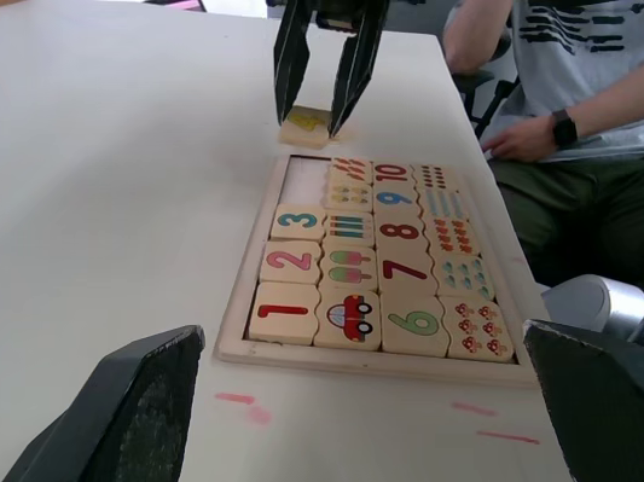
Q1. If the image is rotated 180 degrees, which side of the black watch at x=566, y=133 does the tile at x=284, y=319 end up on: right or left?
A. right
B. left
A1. A

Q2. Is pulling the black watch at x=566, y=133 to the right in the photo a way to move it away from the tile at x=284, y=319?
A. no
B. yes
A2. B

